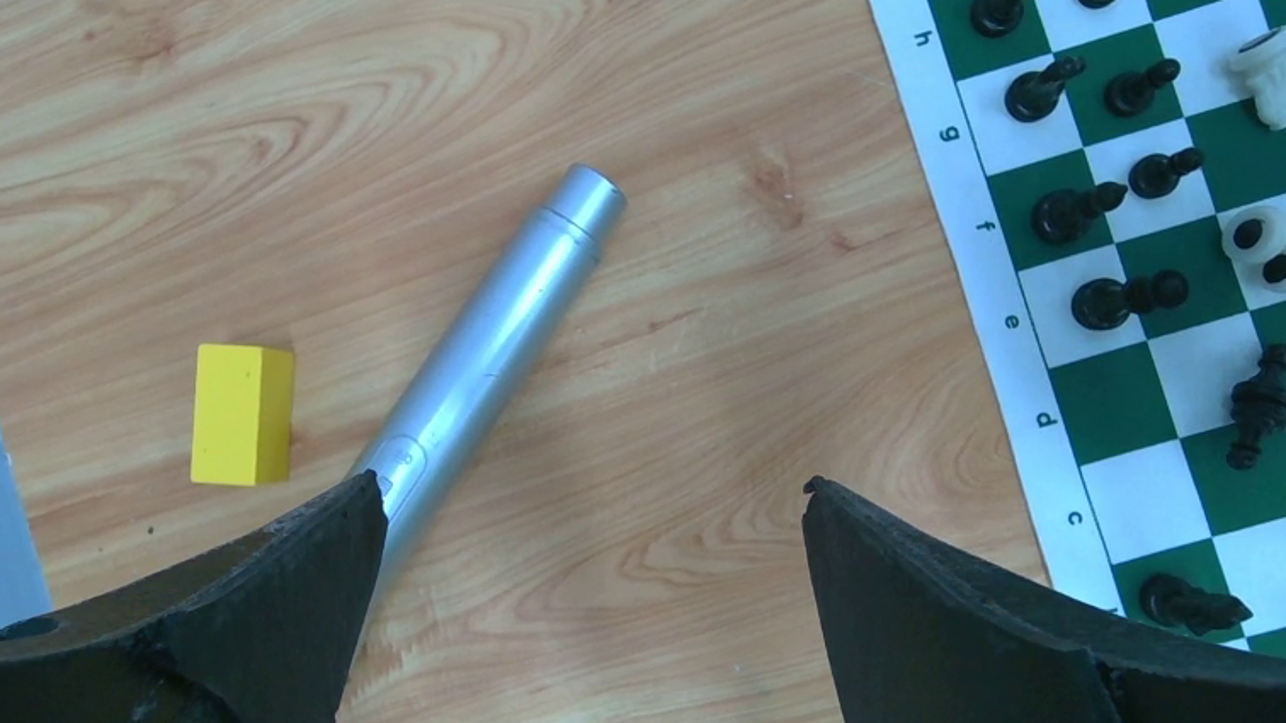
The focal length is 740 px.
At what distance from the camera does the yellow curved block appear? -> approximately 26.0 centimeters
Work out how long the yellow curved block is. -> approximately 5.0 centimeters
Distance of the board at (1145, 509) relative to the yellow curved block at (244, 373)? -> approximately 32.6 centimeters
